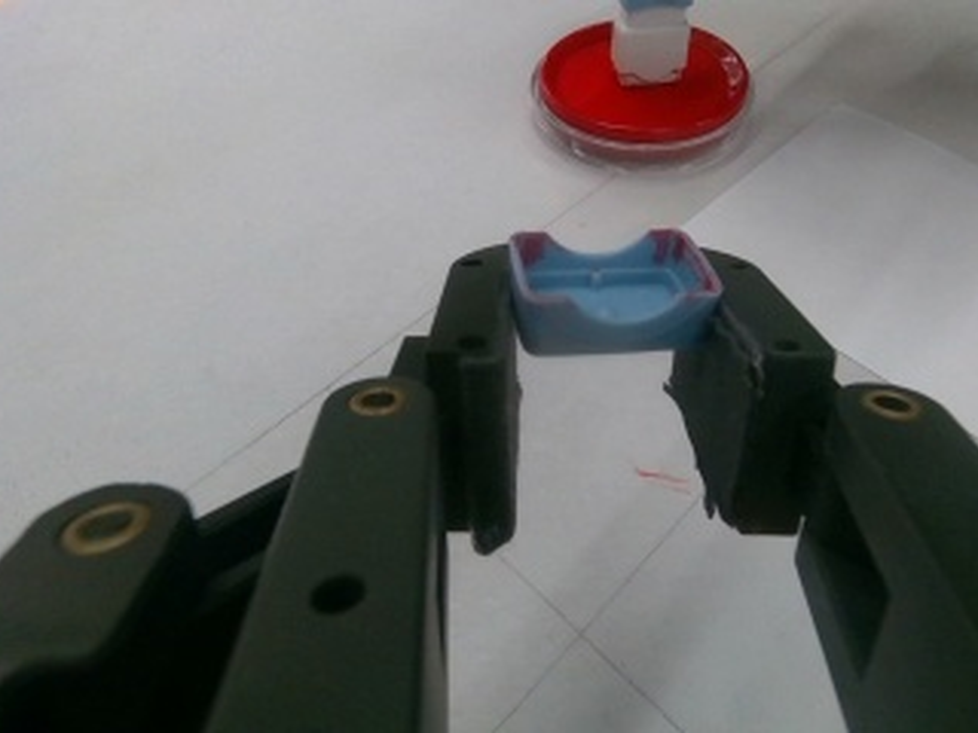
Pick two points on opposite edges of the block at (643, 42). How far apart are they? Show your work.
Physical span: about 2.5 cm
Edge pixels: (612, 42), (686, 42)
Span in the image = 686 - 612 = 74 px
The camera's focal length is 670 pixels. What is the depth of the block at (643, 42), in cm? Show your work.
Distance from the camera = focal length * physical span / span in the image = 670 * 2.5 / 74 = 22.6 cm
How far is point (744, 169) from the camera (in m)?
0.229
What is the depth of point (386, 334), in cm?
18.9
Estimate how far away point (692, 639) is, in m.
0.139
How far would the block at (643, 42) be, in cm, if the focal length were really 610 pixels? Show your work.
Distance from the camera = focal length * physical span / span in the image = 610 * 2.5 / 74 = 20.6 cm
